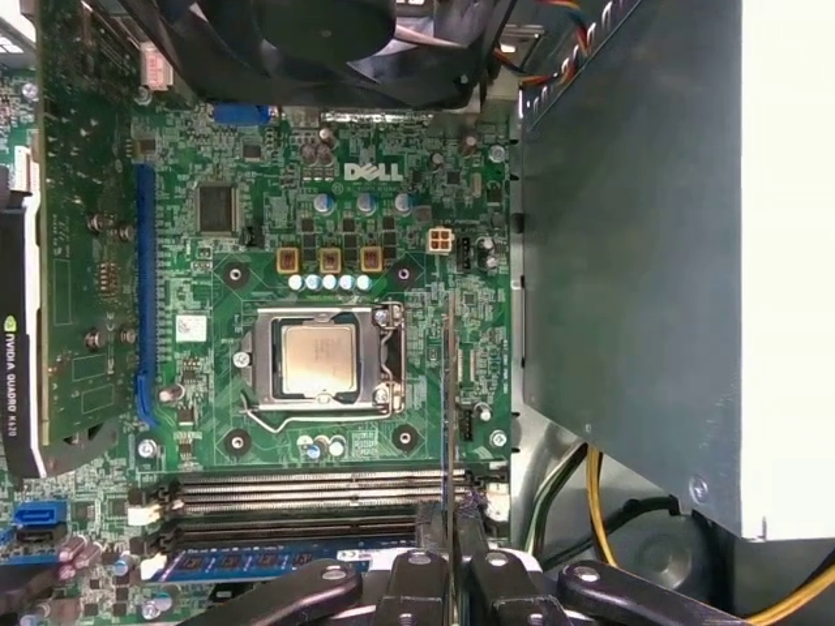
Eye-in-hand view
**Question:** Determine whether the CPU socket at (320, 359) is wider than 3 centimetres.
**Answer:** yep

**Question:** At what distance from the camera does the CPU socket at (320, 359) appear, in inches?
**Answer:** That's 9.0 inches.

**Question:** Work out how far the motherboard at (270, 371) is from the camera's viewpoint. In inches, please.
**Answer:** The motherboard at (270, 371) sits about 8.9 inches away.

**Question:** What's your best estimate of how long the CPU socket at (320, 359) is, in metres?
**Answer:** I make the CPU socket at (320, 359) about 0.067 metres.

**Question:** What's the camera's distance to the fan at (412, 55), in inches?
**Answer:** Its depth is about 6.6 inches.

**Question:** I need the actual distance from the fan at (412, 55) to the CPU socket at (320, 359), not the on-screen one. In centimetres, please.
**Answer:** Close to 12.7 centimetres.

